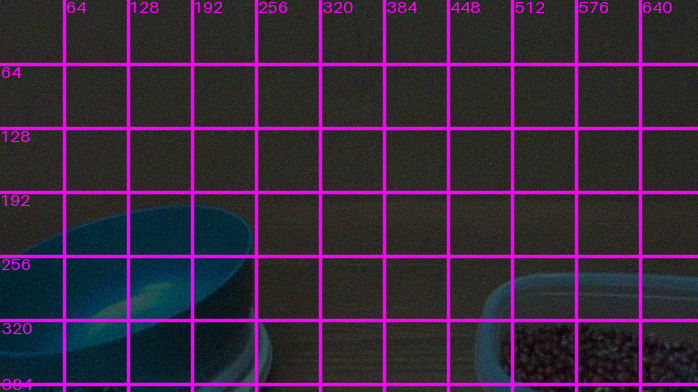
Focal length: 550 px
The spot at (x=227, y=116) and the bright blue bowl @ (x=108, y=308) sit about 12.7 in from each other.
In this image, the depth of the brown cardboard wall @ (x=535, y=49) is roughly 21.5 in.
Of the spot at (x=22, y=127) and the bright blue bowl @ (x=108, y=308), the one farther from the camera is the spot at (x=22, y=127).
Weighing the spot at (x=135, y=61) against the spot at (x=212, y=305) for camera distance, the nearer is the spot at (x=212, y=305).
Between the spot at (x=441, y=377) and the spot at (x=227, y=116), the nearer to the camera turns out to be the spot at (x=441, y=377).
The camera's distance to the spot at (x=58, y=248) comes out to 15.5 in.
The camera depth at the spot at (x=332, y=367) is 15.1 in.
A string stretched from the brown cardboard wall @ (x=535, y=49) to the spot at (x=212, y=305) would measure 16.3 in.
